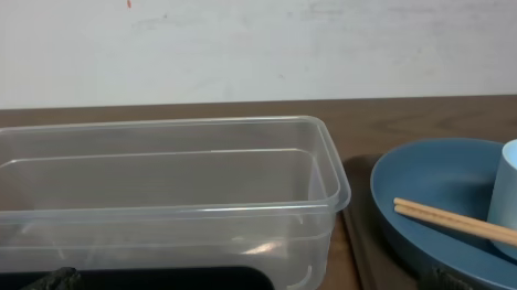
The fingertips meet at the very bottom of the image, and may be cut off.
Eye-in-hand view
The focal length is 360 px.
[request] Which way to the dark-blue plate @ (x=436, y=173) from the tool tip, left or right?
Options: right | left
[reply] right
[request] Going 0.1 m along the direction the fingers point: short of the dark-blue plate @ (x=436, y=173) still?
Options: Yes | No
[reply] Yes
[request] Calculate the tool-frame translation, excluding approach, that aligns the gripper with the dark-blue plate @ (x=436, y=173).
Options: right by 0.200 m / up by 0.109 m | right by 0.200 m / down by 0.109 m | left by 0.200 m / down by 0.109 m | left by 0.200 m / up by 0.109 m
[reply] right by 0.200 m / down by 0.109 m
